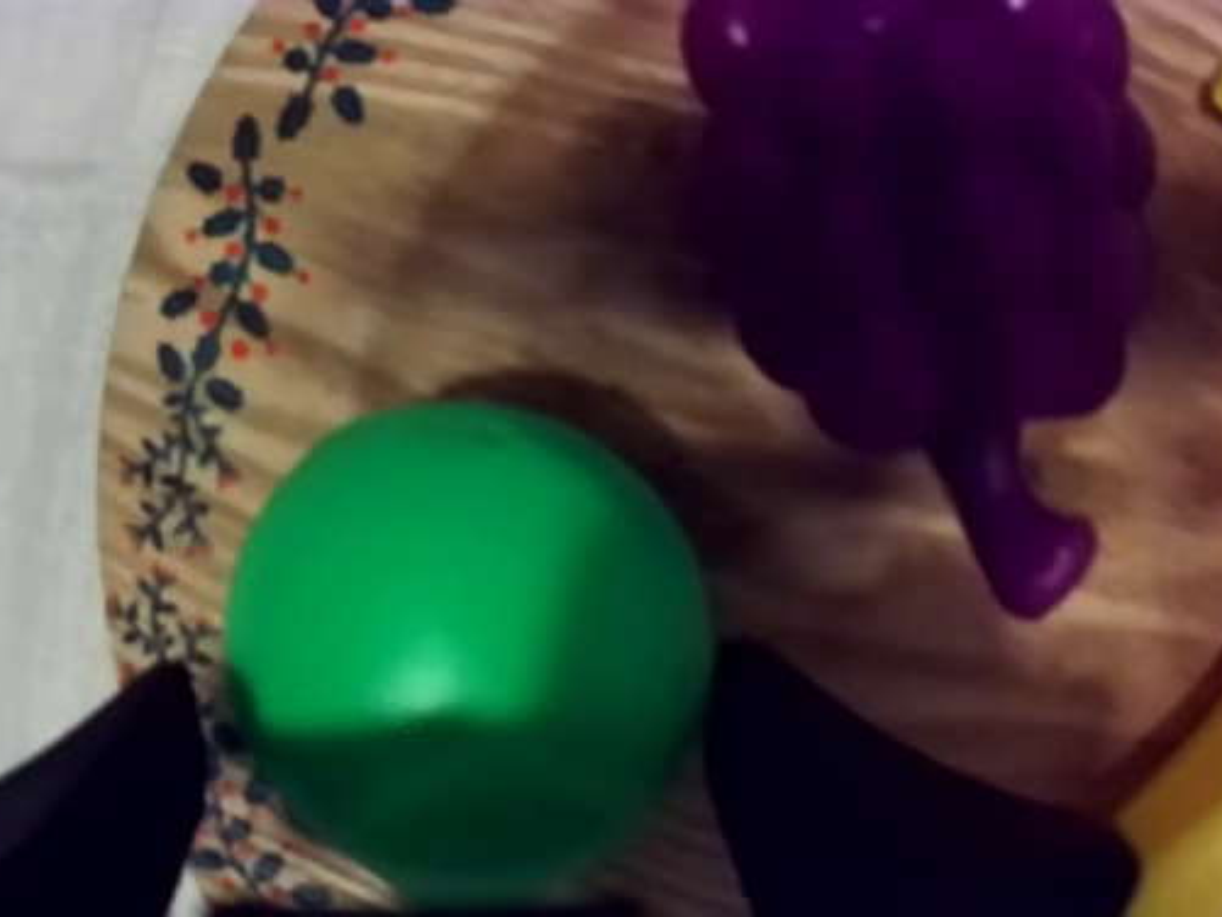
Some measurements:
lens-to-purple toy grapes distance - 0.093 m
